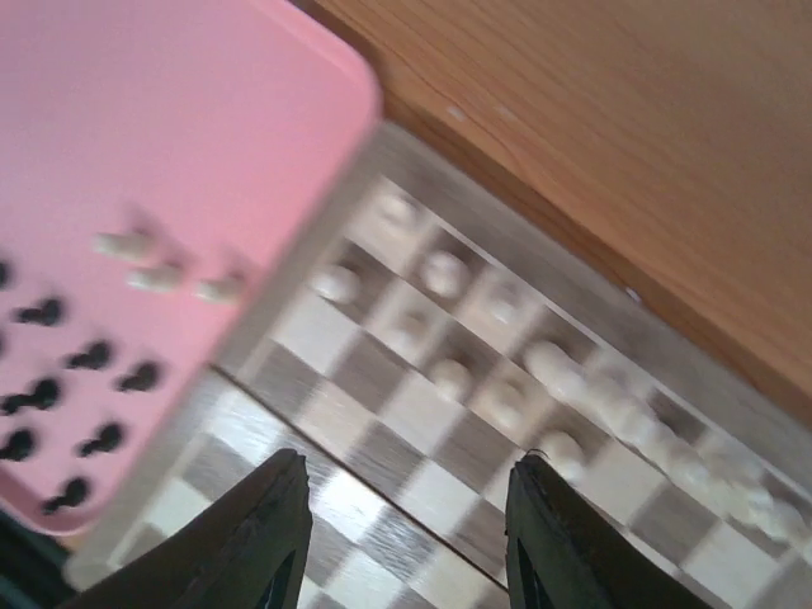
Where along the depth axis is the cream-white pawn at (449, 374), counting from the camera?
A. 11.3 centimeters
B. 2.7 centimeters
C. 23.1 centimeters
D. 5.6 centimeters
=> C
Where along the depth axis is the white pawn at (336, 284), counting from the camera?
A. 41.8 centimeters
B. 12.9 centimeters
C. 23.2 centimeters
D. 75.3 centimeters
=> C
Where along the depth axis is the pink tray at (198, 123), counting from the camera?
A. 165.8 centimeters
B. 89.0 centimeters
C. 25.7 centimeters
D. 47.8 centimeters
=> C
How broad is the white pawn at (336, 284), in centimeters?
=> 2.0 centimeters
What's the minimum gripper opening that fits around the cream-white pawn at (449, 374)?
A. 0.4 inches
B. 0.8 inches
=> B
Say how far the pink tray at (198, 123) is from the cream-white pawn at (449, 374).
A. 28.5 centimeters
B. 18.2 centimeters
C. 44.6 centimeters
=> B
